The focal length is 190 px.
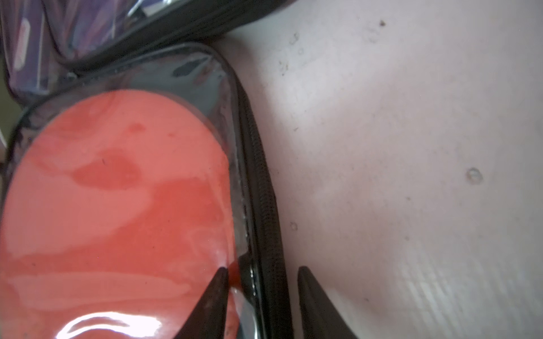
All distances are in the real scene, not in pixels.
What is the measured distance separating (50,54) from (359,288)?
0.243 metres

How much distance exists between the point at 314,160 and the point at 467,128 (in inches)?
2.44

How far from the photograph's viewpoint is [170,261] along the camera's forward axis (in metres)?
0.111

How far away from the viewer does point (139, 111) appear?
0.382ft

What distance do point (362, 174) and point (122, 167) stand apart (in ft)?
0.457

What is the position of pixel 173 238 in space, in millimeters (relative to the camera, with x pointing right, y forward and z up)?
(-52, 112, -38)

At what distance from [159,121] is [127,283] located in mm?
94

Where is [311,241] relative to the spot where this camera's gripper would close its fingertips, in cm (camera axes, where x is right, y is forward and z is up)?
(2.6, 0.7, 1.5)

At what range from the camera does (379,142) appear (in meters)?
0.090

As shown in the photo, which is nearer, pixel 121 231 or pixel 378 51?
pixel 378 51

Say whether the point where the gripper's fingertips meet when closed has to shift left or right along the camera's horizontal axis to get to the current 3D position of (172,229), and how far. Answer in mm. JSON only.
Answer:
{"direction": "left", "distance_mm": 54}

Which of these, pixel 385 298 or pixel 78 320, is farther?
pixel 78 320

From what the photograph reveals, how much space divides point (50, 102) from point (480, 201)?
0.245m

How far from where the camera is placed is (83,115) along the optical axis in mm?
124

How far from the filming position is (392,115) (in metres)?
0.088

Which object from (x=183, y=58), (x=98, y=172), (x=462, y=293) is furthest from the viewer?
(x=98, y=172)

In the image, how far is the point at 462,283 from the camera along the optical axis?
7.7 centimetres

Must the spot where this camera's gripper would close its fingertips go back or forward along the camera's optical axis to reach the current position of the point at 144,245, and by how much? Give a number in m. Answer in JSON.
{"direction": "forward", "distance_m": 0.021}

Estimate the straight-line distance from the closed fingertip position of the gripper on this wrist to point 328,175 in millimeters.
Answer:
59

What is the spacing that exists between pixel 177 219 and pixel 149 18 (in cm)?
9.7

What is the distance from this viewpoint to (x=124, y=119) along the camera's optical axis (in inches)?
4.67

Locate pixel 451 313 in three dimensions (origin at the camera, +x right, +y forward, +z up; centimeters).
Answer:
(7.8, 7.8, -5.5)

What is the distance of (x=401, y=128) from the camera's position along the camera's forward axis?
0.086 m

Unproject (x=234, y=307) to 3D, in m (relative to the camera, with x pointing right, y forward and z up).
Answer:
(-0.013, 0.090, -0.061)

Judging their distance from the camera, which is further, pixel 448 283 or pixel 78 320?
pixel 78 320

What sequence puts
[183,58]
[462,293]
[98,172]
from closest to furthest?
[462,293] → [183,58] → [98,172]

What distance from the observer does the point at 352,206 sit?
94mm
